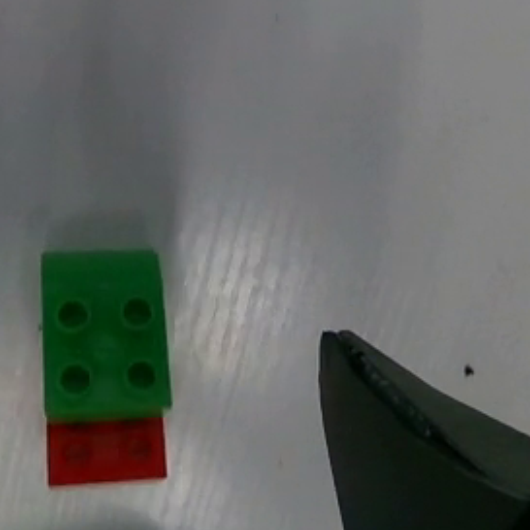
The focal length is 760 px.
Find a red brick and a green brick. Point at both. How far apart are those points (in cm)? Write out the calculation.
Red brick: pixel (107, 453), depth ≈ 19.7 cm
Green brick: pixel (107, 334), depth ≈ 18.9 cm
Offset across the image ≈ 3.2 cm
Depth offset = 19.7 − 18.9 = 0.8 cm
Total distance = √(offset across the image² + depth offset²) = √(3.2² + 0.8²) = 3.3 cm
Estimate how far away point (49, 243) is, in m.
0.21
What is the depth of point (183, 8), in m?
0.20
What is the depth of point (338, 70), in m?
0.21
